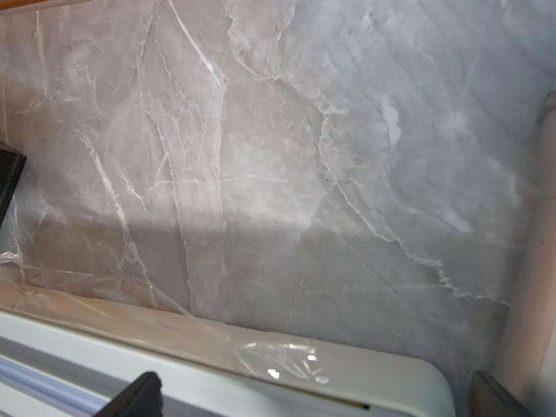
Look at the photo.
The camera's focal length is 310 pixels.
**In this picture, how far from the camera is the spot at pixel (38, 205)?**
Close to 12.4 inches.

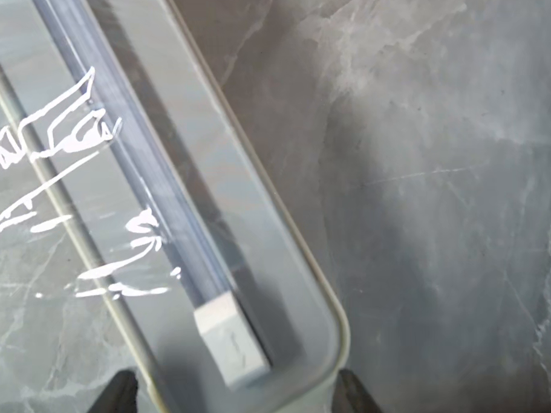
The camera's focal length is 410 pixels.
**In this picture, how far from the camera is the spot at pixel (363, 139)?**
Close to 6.8 inches.

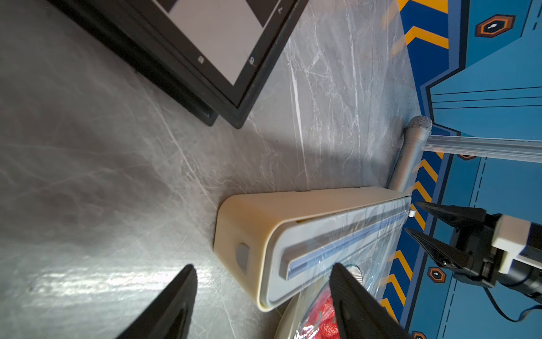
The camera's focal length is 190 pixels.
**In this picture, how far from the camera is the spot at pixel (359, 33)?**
Close to 9.6 inches.

